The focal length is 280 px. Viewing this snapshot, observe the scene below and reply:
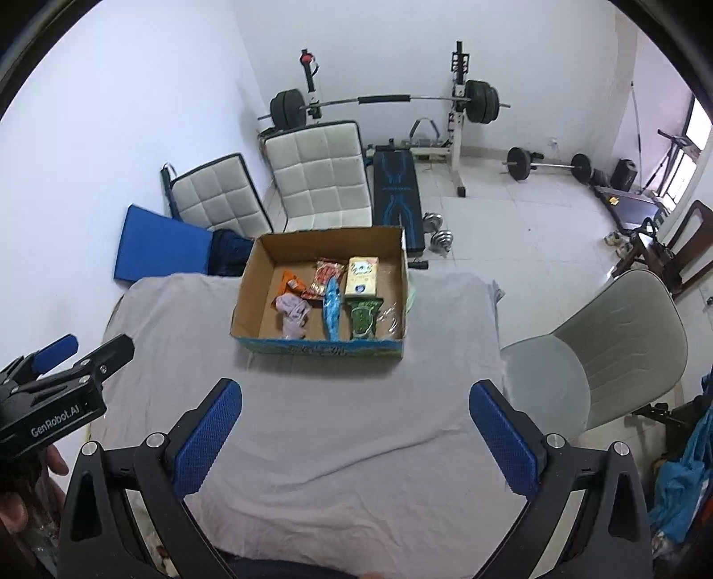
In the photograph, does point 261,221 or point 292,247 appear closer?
point 292,247

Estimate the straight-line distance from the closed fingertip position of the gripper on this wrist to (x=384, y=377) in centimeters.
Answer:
40.2

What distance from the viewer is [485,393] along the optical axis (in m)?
0.096

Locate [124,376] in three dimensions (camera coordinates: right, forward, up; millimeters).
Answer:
(-665, 559, -219)

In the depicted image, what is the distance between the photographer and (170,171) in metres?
0.890

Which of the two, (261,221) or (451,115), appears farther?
(451,115)

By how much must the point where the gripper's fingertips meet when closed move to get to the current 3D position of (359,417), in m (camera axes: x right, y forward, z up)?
(0.007, 0.348, -0.182)

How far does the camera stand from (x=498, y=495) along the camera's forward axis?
1.166ft

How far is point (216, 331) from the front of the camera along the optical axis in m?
0.607

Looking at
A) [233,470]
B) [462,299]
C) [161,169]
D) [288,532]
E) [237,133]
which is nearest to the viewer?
[288,532]

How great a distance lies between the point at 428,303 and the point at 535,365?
472mm

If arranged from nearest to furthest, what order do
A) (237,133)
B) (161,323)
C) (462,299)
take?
1. (462,299)
2. (161,323)
3. (237,133)

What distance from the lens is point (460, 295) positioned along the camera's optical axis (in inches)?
22.62

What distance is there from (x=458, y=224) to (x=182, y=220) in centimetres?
154.8

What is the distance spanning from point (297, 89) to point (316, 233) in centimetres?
147.9

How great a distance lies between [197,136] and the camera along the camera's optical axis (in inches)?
40.96

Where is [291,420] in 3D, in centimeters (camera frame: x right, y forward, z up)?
(-12.3, 48.7, -23.3)

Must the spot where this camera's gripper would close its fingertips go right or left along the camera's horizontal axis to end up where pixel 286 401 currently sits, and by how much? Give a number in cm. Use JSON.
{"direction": "left", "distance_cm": 13.7}

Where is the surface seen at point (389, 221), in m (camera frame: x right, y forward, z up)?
(0.194, 1.510, 0.449)

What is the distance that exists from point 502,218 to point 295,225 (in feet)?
4.380

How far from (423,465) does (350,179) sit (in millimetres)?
1039

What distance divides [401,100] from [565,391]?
1735mm

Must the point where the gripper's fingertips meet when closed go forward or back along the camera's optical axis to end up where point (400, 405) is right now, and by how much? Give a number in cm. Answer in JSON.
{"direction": "forward", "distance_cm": 35.0}

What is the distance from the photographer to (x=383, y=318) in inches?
22.50

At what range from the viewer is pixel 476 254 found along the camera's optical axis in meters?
1.463

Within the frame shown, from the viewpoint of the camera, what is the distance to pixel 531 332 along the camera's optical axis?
1188mm

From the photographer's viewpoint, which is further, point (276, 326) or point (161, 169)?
point (161, 169)
